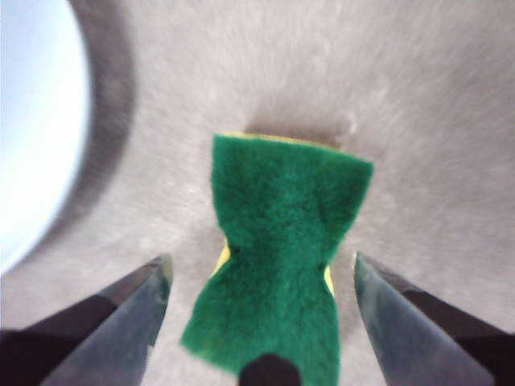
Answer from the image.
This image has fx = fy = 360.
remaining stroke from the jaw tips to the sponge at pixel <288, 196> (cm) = 2.4
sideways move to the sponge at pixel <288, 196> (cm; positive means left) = -1.0
